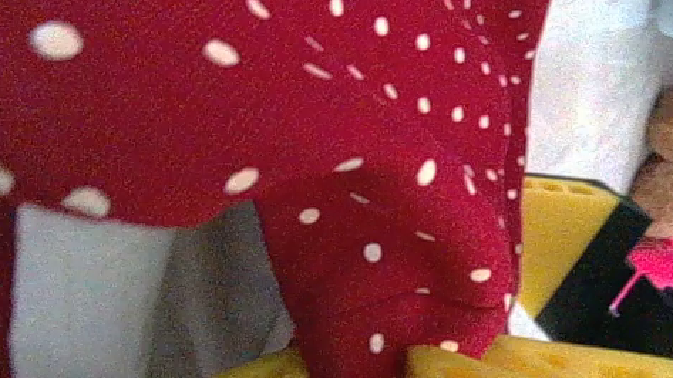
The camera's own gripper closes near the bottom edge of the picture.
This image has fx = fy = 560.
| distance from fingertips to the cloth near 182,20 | 63 millimeters. |
